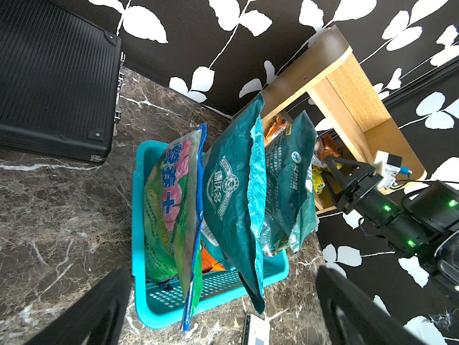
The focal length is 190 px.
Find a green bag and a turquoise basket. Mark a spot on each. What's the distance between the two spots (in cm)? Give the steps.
Green bag: pixel (291, 220), depth: about 26.7 cm
Turquoise basket: pixel (159, 306), depth: about 27.1 cm
Gap across the image: about 21.6 cm
Depth gap = 27.1 - 26.7 = 0.4 cm
Straight-line distance = sqrt(gap across the image^2 + depth gap^2) = sqrt(21.6^2 + 0.4^2) = 21.6 cm
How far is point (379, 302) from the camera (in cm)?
70.2
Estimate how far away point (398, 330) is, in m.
0.060
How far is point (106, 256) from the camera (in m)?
0.319
